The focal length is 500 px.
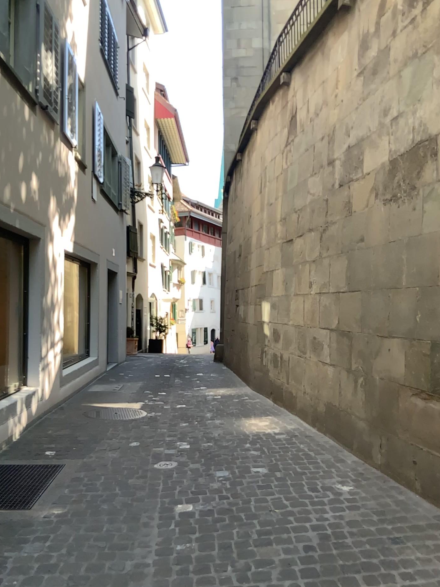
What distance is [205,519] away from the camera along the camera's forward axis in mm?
3016

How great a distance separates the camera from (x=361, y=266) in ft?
13.8

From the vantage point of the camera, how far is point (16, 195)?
4853mm

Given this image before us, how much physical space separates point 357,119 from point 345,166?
425 millimetres

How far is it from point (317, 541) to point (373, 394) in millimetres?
1512

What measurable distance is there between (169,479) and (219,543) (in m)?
1.05

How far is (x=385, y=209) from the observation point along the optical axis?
12.7 ft

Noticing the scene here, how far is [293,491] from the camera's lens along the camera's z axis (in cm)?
340

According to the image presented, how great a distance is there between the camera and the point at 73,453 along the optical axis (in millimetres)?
4366

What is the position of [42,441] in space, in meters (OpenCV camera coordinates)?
(-1.65, 1.38, 4.71)

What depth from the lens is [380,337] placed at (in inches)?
152

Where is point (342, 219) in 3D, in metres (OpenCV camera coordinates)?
(1.14, -0.69, 4.66)

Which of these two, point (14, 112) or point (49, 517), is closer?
point (49, 517)

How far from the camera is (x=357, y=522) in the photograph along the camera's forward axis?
9.53 feet

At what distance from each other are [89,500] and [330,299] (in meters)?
2.78

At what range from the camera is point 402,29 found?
3711 millimetres

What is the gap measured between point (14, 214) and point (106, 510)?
9.53ft

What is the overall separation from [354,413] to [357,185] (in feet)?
6.38

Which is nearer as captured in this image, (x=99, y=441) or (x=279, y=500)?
(x=279, y=500)

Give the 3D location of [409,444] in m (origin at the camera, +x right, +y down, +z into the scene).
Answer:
(1.28, 1.01, 3.40)
